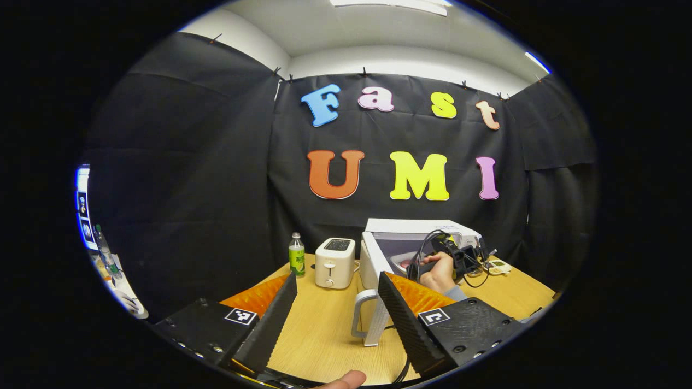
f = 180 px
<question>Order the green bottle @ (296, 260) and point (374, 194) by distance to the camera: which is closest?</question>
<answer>the green bottle @ (296, 260)</answer>
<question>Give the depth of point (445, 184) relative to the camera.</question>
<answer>about 910mm</answer>
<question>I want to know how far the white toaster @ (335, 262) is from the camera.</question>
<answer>about 542mm</answer>
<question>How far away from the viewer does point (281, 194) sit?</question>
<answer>about 965mm</answer>
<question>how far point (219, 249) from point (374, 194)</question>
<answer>about 905mm</answer>
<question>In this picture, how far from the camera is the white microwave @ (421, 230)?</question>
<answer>about 574mm</answer>
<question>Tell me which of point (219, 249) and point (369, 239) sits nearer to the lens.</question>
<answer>point (369, 239)</answer>
